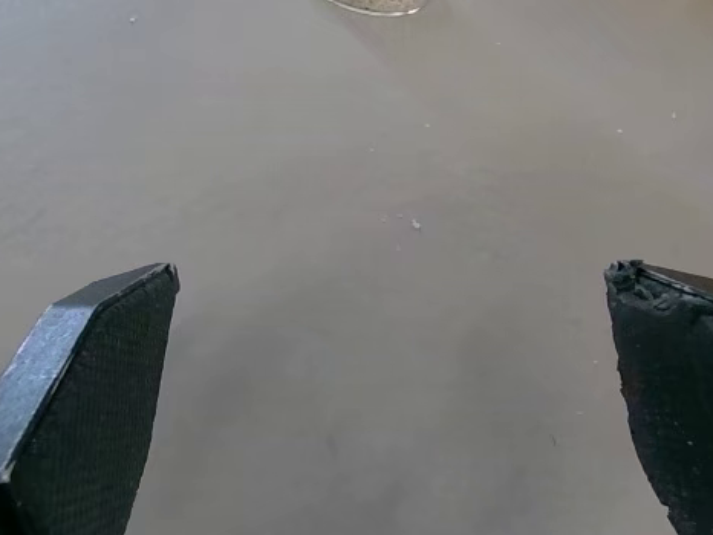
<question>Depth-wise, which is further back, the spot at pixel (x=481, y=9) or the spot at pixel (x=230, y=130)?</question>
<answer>When the spot at pixel (x=481, y=9) and the spot at pixel (x=230, y=130) are compared by camera distance, the farther is the spot at pixel (x=481, y=9).</answer>
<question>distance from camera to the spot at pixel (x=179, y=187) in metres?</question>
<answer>The camera's distance to the spot at pixel (x=179, y=187) comes out to 0.179 m.</answer>
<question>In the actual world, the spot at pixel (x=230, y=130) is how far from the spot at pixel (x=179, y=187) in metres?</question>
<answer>The spot at pixel (x=230, y=130) and the spot at pixel (x=179, y=187) are 0.034 m apart.</answer>
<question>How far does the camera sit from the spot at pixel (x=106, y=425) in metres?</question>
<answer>The range from the camera to the spot at pixel (x=106, y=425) is 0.073 m.</answer>
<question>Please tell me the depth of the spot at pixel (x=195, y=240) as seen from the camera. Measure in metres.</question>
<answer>The z-distance from the camera to the spot at pixel (x=195, y=240) is 0.166 m.</answer>
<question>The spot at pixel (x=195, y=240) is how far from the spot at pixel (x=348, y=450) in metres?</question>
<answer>A string stretched from the spot at pixel (x=348, y=450) to the spot at pixel (x=195, y=240) would measure 0.071 m.</answer>
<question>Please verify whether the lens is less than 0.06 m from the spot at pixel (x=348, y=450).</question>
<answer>no</answer>
